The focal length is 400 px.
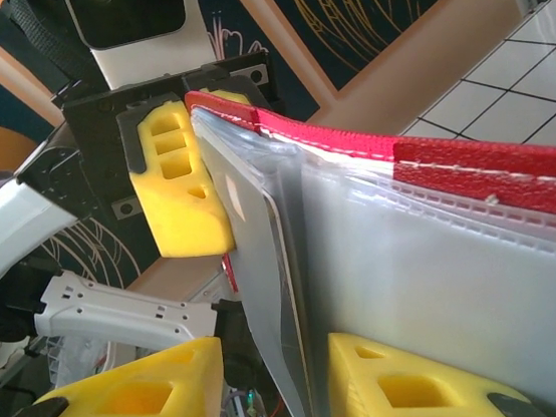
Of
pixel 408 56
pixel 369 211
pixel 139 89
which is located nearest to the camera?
pixel 369 211

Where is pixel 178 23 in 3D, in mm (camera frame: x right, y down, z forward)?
(-40, -75, 158)

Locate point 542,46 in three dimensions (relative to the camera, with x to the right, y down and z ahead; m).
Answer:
(0.425, -0.260, 0.646)

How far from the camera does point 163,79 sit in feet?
0.535

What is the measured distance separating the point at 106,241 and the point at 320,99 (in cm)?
47.8

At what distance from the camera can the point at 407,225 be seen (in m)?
0.064

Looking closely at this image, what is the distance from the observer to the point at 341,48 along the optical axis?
2.324 ft

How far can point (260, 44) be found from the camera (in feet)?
2.172

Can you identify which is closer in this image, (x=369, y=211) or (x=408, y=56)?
(x=369, y=211)

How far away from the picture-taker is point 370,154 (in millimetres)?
63

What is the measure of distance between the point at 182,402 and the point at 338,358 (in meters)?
0.032

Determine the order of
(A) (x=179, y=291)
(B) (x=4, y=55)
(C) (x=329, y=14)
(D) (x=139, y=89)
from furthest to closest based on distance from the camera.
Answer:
1. (A) (x=179, y=291)
2. (C) (x=329, y=14)
3. (B) (x=4, y=55)
4. (D) (x=139, y=89)

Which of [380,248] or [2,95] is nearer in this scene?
[380,248]

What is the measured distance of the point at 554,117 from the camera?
549mm

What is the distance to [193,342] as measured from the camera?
0.085 meters

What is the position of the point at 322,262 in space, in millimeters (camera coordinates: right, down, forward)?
(9, 11, 84)

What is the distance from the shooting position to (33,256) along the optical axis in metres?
0.445

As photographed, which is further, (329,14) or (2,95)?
(329,14)

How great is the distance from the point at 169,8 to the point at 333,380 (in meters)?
0.144

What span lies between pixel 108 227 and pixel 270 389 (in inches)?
16.30

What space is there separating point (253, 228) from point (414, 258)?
0.134ft

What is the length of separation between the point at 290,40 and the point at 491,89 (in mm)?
341

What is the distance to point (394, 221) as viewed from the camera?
65 mm
